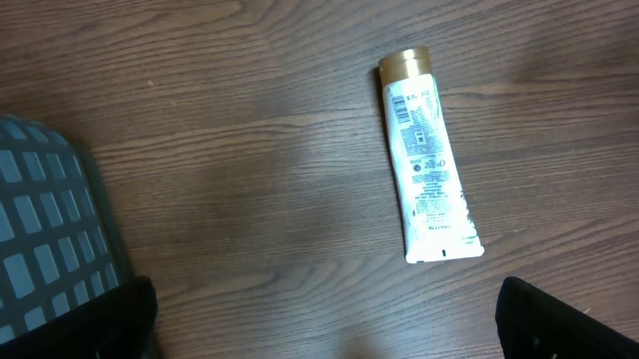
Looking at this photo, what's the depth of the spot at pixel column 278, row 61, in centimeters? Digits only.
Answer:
33.2
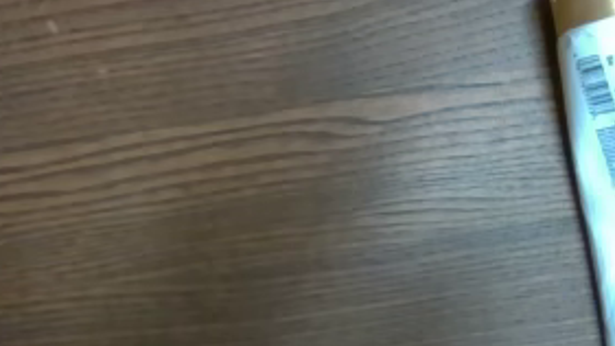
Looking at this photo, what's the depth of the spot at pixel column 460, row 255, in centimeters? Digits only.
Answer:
33.5
